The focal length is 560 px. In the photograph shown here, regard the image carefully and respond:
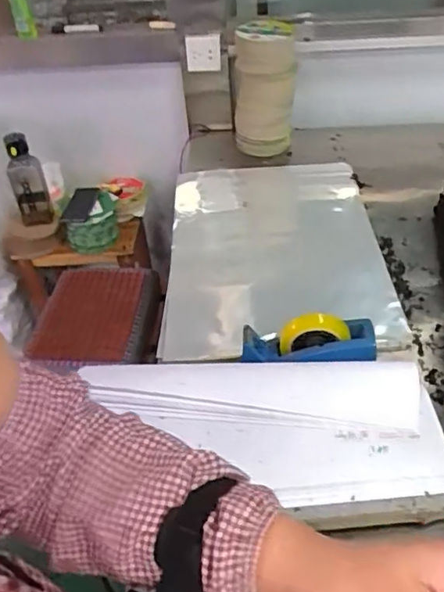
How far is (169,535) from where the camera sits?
343mm

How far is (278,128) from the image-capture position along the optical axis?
4.616 ft

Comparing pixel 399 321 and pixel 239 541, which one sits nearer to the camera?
pixel 239 541

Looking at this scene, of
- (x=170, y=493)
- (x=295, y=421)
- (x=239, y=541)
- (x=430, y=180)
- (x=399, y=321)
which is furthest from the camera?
(x=430, y=180)

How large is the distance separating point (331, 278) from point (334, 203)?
25.0 centimetres

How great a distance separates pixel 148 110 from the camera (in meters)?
1.576

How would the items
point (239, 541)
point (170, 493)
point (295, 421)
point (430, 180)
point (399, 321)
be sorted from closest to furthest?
point (239, 541) → point (170, 493) → point (295, 421) → point (399, 321) → point (430, 180)

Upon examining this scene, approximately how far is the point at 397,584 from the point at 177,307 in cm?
79.4

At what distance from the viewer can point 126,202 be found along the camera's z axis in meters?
1.605

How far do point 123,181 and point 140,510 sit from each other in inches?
56.29

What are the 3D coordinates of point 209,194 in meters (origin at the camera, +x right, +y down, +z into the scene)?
(-0.031, -0.265, 1.452)

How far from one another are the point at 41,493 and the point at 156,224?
145.3 cm

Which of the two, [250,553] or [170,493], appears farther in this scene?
[170,493]

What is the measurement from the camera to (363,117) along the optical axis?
5.213 ft

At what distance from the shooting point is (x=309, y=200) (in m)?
1.348

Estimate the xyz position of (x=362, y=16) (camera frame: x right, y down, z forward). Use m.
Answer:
(0.356, -0.709, 1.382)

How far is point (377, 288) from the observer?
104.4 centimetres

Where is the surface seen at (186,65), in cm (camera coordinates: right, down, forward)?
(-9.3, -60.2, 144.3)

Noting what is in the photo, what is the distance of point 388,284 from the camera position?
1.038 meters

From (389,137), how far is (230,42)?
480 mm

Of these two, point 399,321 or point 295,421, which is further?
point 399,321

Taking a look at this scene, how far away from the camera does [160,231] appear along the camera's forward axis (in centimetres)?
176.8

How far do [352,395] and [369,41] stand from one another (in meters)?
1.042
